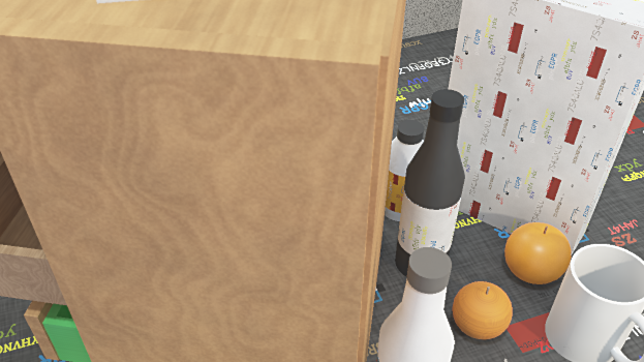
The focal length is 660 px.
Say the depth of the bottle @ 414,356. Roughly is fine. Answer in a sentence. The depth is 504 millimetres.
Say the depth of the mug @ 596,319. Roughly is fine. Answer in a sentence. The depth is 623 millimetres.
Say the depth of the surface at 464,131. Roughly is fine. Answer in a sentence. The depth is 763 millimetres.
Say the depth of the box @ 547,92. Roughly is fine. Answer in a sentence. The depth is 674 millimetres.
